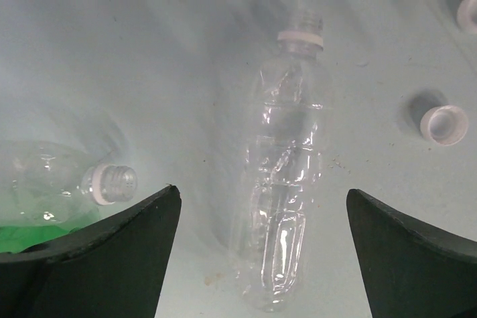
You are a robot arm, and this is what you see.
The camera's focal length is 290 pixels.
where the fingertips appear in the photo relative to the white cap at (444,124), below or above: Below.
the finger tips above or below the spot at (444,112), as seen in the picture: Below.
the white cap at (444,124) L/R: Right.
